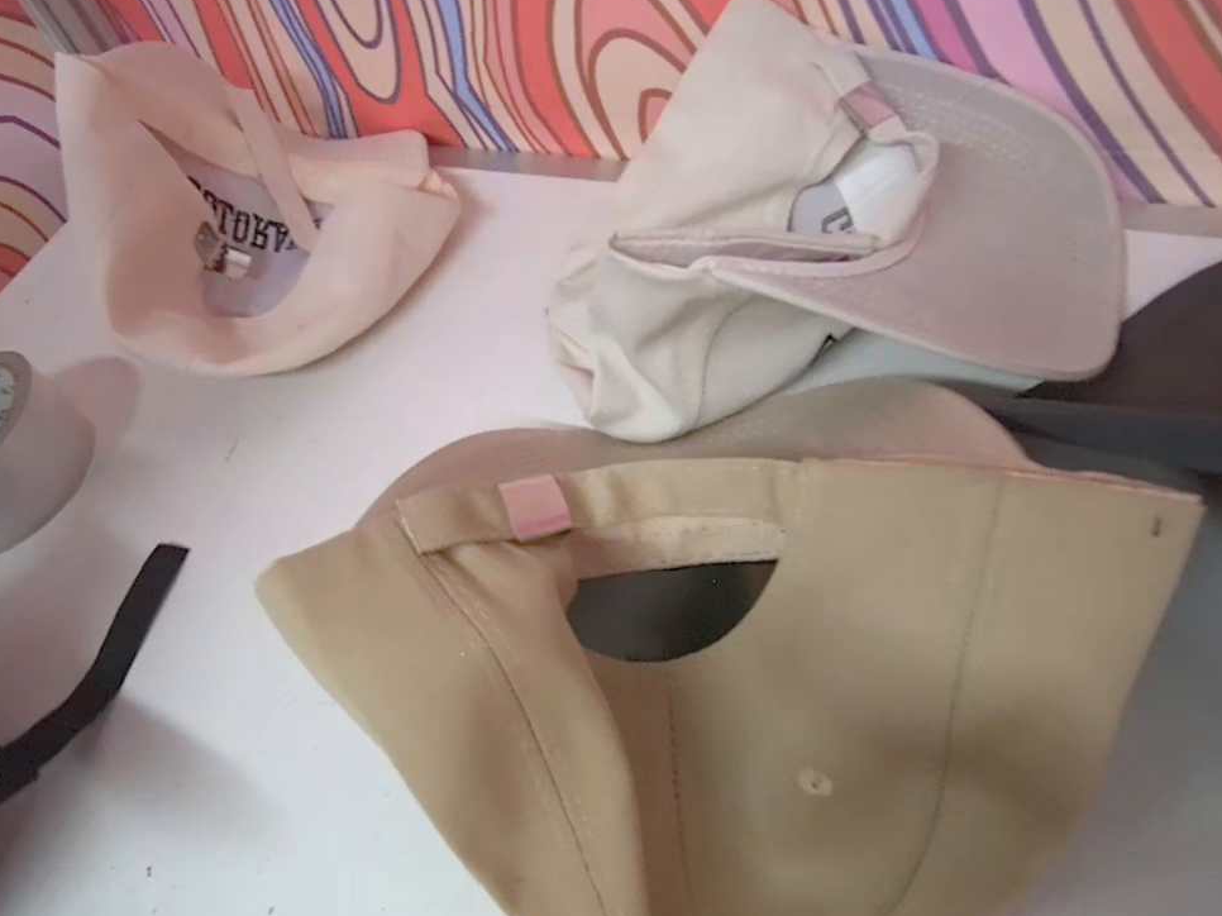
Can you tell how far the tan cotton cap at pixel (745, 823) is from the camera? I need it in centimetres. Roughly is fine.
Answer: roughly 24 cm
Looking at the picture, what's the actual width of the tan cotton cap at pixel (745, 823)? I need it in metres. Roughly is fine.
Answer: roughly 0.17 m
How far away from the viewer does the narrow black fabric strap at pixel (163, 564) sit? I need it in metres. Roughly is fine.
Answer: roughly 0.41 m
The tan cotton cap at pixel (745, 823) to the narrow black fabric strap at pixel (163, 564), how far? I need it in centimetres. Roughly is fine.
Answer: roughly 30 cm
